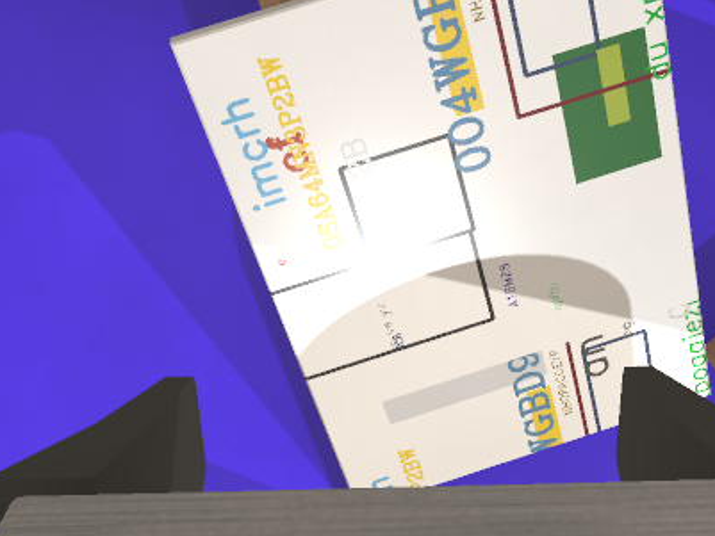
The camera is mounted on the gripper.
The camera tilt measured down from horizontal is 87 deg.
